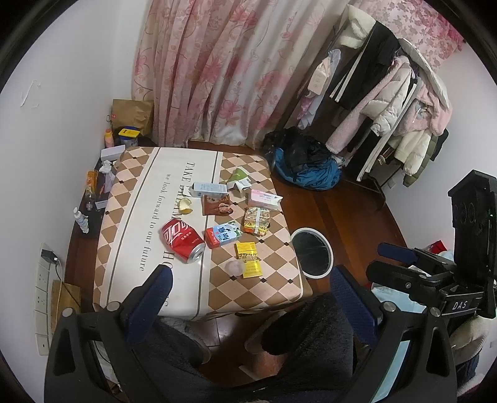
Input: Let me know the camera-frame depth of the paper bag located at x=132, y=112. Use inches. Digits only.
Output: 37.1
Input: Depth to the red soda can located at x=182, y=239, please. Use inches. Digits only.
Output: 17.0
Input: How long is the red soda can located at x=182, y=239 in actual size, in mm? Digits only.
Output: 113
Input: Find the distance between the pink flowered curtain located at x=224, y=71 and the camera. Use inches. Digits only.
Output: 37.2
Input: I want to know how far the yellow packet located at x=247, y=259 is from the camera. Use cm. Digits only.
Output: 49.4
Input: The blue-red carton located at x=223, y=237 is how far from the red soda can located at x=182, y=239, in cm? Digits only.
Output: 10.6
